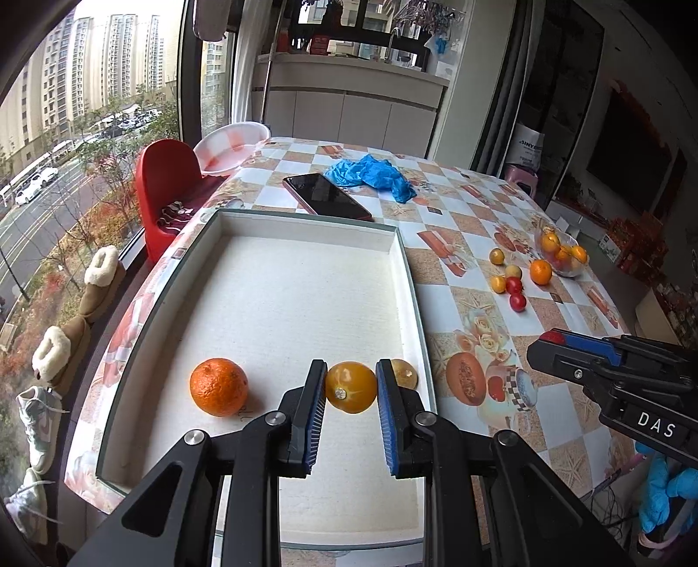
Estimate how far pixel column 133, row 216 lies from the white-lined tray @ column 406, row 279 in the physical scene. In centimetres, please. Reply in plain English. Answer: The actual distance between the white-lined tray @ column 406, row 279 and pixel column 133, row 216 is close to 252.7 cm.
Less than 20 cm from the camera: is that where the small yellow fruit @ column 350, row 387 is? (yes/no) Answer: yes
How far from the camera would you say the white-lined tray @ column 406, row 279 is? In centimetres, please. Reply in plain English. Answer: The white-lined tray @ column 406, row 279 is at a depth of 24.3 cm.
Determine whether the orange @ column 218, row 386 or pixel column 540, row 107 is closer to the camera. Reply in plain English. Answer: Of pixel column 540, row 107 and the orange @ column 218, row 386, the one nearer the lens is the orange @ column 218, row 386.
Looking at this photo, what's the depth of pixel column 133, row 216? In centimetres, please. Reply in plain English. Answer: The range from the camera to pixel column 133, row 216 is 168.8 cm.
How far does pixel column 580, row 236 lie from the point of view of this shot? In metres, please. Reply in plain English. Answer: The camera is separated from pixel column 580, row 236 by 2.010 m.
